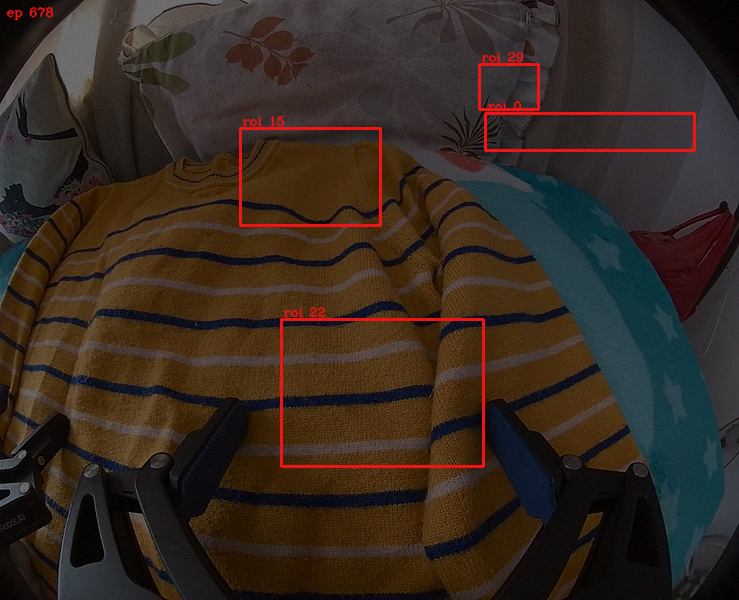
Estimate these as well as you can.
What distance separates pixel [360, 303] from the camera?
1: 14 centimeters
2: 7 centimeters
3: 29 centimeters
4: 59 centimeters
1
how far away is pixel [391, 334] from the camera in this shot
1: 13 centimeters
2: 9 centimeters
1
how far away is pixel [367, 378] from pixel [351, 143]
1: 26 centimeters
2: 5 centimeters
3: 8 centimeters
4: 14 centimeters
1
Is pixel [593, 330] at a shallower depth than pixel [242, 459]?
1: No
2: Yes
1
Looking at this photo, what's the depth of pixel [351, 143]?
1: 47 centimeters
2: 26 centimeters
2
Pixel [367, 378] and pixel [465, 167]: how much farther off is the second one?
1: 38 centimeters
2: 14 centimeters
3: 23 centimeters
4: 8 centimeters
2
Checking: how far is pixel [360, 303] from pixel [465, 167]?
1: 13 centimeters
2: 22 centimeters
2
